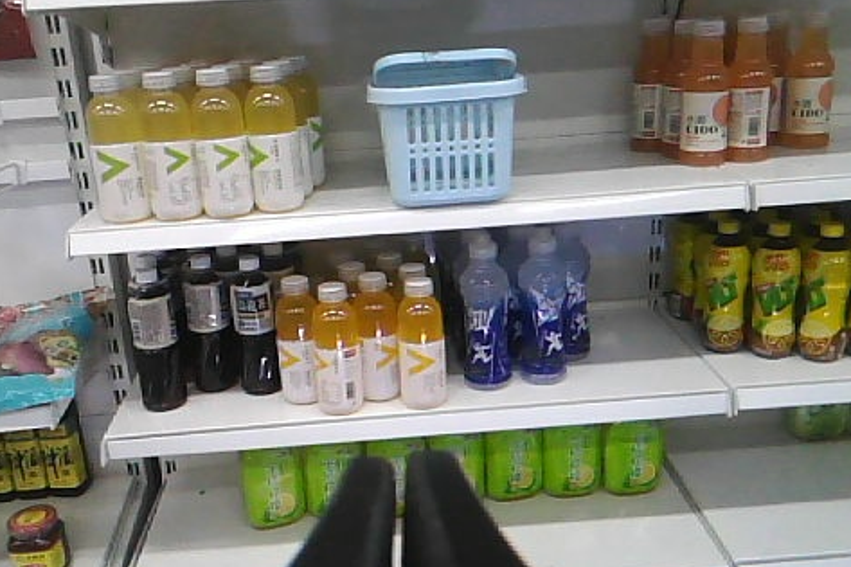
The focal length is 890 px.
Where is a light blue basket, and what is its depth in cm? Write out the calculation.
Location: (443, 103)
Edges: (444, 52), (452, 202)
Size in pixels = sqrt((452 - 444)^2 + (202 - 52)^2) = 150 px
Real size ≈ 18.6 cm
Depth = focal length * real size / size in pixels = 890 * 18.6 / 150 = 110.4 cm
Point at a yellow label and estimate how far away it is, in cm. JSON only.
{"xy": [38, 564], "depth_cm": 131.3}
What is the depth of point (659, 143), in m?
1.373
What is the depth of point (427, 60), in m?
1.070
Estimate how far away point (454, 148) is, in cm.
111.4
